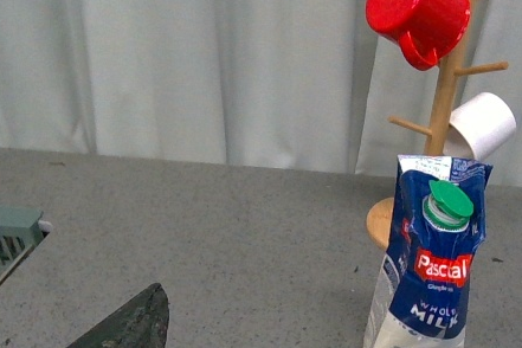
the red cup side-to-side offset from the fingertips (cm): 7.7 to the right
jaw tips to the red cup forward along the gripper's axis (cm): 35.2
the red cup up/down from approach axis (gripper frame) (cm): 1.7 up
